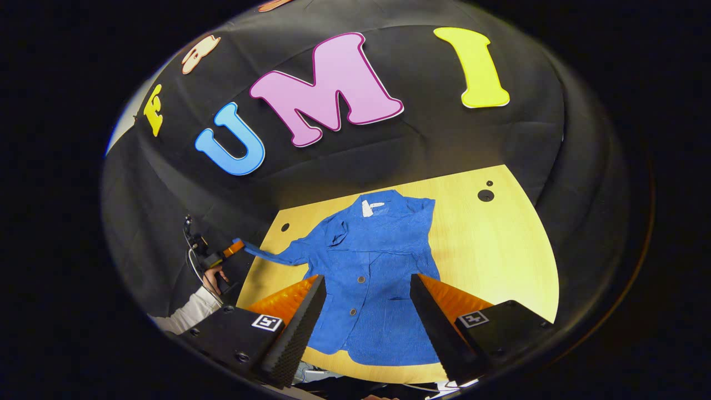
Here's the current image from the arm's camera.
1. Compute the depth of the surface at 387,189 in camera coordinates. In cm, please. Leave out the unit.
69.7
2. The surface at 314,196 is less than 35 cm from camera, true?
No
3. Which is closest to the camera between the surface at 315,265 and the surface at 328,221?
surface at 315,265
